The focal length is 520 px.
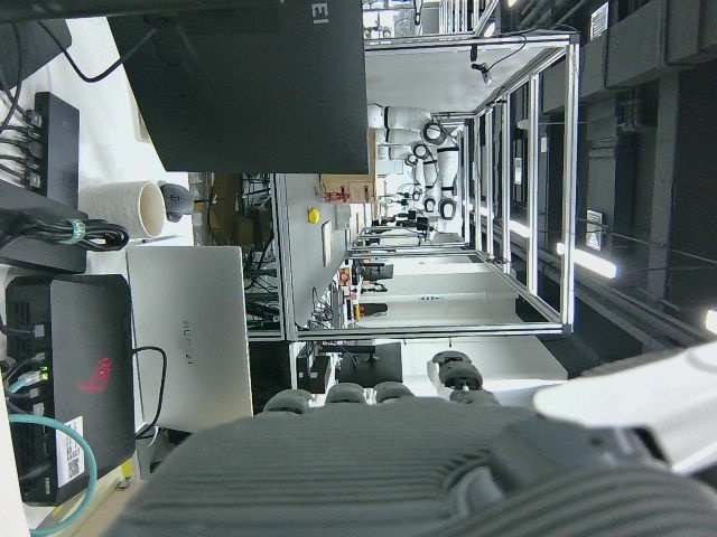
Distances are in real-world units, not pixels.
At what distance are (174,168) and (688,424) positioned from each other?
83.1 cm

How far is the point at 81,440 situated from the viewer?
580 millimetres

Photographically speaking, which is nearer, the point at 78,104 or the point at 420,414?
the point at 420,414

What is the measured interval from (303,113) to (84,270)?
0.370 metres

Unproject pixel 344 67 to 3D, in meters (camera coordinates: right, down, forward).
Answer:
(-0.020, -0.264, 0.668)

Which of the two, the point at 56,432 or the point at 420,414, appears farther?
the point at 56,432

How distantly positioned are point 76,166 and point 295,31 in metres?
0.341

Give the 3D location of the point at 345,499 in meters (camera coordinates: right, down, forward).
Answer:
(-0.002, 0.036, 0.081)

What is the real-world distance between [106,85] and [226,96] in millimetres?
189

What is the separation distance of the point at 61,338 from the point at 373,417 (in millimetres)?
648

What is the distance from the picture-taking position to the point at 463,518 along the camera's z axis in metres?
0.074

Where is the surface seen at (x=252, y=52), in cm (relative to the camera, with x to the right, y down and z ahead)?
(-13.5, -27.8, 65.4)

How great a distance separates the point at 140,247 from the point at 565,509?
33.38 inches

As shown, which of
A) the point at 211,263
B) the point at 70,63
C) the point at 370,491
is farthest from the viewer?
the point at 211,263

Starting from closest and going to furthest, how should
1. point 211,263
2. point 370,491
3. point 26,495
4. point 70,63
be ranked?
point 370,491
point 26,495
point 70,63
point 211,263

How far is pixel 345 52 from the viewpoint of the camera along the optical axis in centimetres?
65.3

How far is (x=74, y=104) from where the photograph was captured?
69.7 centimetres

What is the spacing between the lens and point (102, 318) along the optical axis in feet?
2.331

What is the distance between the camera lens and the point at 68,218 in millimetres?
622

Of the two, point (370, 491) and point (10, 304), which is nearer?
point (370, 491)

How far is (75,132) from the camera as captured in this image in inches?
26.97

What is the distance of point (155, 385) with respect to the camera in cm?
86.5

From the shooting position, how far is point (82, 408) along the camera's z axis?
0.667 metres
